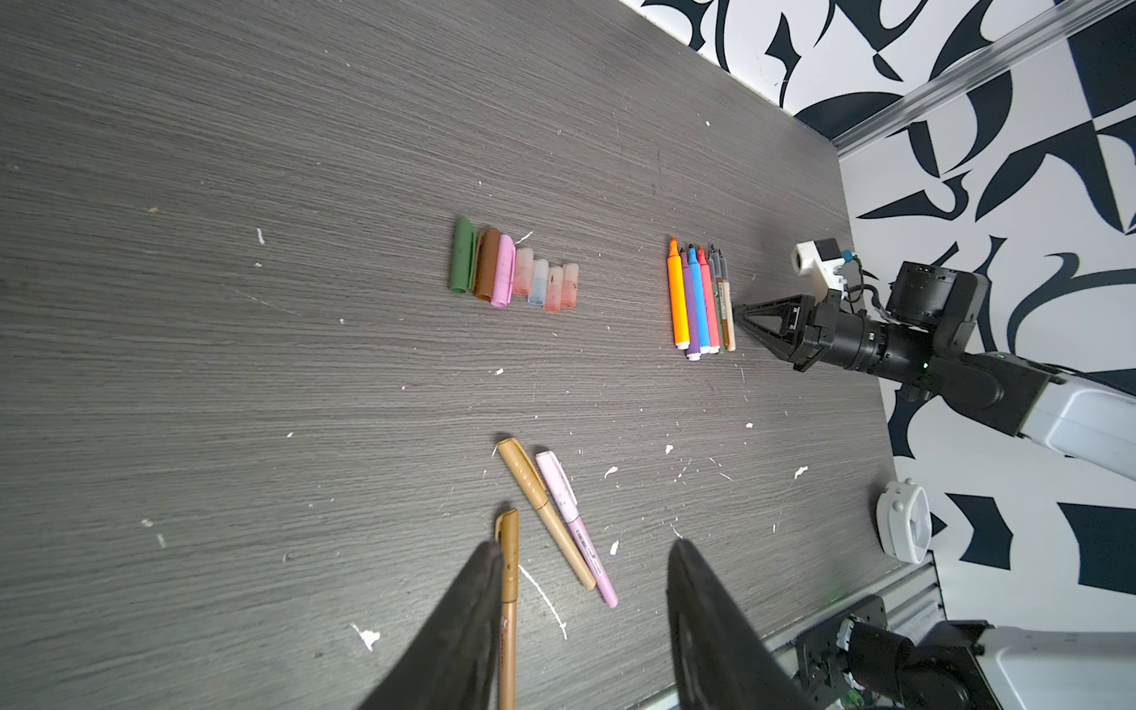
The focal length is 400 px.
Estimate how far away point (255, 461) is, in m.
0.235
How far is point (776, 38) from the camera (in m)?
0.610
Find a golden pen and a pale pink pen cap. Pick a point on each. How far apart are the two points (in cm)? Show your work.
Golden pen: at (510, 449), depth ≈ 30.6 cm
Pale pink pen cap: at (506, 252), depth ≈ 33.4 cm
Offset in the image plane ≈ 14.8 cm
Depth offset = 33.4 − 30.6 = 2.8 cm
Distance = √(offset in the image plane² + depth offset²) = √(14.8² + 2.8²) = 15.1 cm
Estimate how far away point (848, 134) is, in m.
0.804
